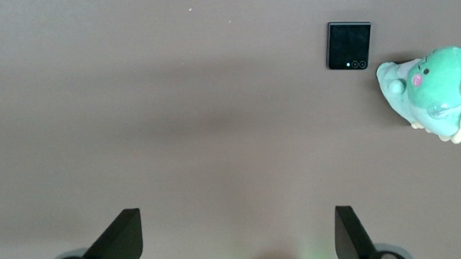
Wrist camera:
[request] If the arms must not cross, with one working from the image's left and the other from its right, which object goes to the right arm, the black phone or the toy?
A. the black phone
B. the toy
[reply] B
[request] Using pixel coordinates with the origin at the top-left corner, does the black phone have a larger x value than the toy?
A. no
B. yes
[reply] A
